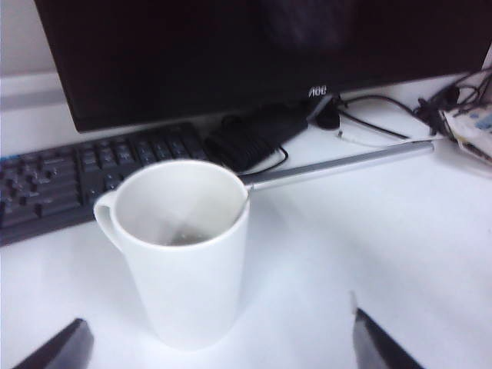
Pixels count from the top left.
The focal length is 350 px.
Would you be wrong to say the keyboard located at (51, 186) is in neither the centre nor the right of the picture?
No
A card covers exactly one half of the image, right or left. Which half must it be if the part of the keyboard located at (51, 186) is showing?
Right
